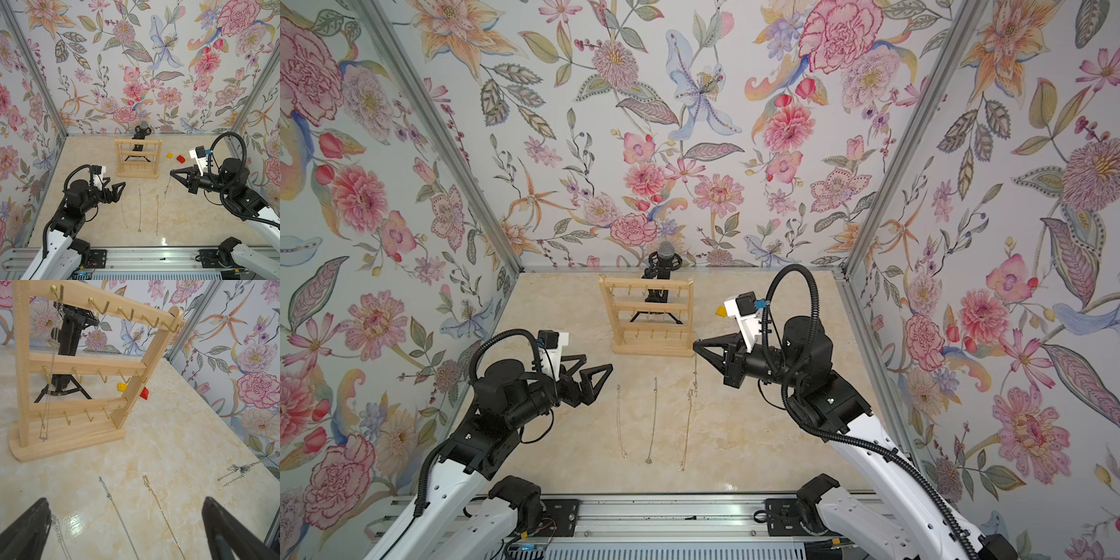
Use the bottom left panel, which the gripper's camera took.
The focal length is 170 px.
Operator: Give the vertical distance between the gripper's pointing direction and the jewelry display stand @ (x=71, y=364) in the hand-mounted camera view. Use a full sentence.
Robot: In end-effector coordinates, the vertical delta from the gripper's pointing axis to the jewelry display stand @ (x=71, y=364) is 4.0 cm up.
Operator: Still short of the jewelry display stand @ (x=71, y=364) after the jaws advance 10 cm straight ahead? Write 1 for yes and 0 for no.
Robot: 1
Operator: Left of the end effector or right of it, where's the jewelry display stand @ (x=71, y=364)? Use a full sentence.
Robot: The jewelry display stand @ (x=71, y=364) lies to the gripper's left.
